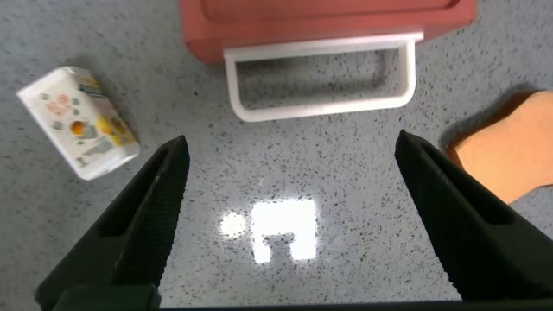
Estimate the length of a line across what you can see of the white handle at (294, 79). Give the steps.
True size ≈ 14.7 cm
Edges: (228, 86), (414, 69)
Size in the image = √((414 − 228)² + (86 − 69)²) = 187 px
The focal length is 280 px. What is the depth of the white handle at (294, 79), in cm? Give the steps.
Distance = focal length × true size / size in the image = 280 × 14.7 / 187 = 22.0 cm
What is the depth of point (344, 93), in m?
0.263
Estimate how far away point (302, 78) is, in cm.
25.8
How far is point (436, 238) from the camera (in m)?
0.091
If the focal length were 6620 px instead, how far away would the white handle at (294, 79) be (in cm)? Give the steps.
Distance = focal length × true size / size in the image = 6620 × 14.7 / 187 = 520.4 cm
